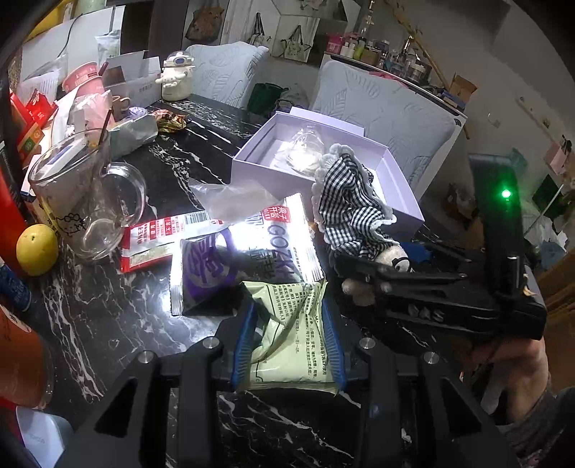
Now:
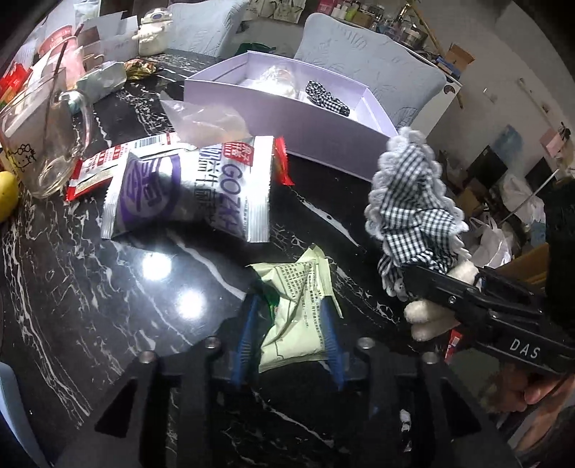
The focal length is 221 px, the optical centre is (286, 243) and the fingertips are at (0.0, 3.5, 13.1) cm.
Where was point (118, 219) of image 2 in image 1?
[186, 296]
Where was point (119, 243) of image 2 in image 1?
[189, 318]
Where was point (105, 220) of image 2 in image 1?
[173, 298]
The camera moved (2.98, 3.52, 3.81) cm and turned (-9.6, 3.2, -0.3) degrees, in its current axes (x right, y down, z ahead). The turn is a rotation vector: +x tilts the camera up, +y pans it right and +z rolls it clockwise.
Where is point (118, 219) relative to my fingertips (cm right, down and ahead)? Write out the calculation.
Match in image 1: (186, 296)
Lens distortion: too large to triangulate
Depth ≈ 11.4 cm
Right of the camera ≈ -11.0 cm
Down from the camera ≈ -1.6 cm
Offset = (right, down, depth) - fingertips = (-11.0, -1.6, 11.4) - (0.0, 3.5, 13.1) = (-11.0, -5.1, -1.7) cm
Is that point where the fingertips would close? no
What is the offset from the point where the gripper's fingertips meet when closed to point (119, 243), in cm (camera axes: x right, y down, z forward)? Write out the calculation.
Match in image 1: (189, 318)
Lens distortion: too large to triangulate
Depth ≈ 12.2 cm
Right of the camera ≈ -11.7 cm
Down from the camera ≈ 0.0 cm
Offset = (right, down, depth) - fingertips = (-11.7, 0.0, 12.2) - (0.0, 3.5, 13.1) = (-11.7, -3.5, -0.9) cm
Is that point where the fingertips would close? no
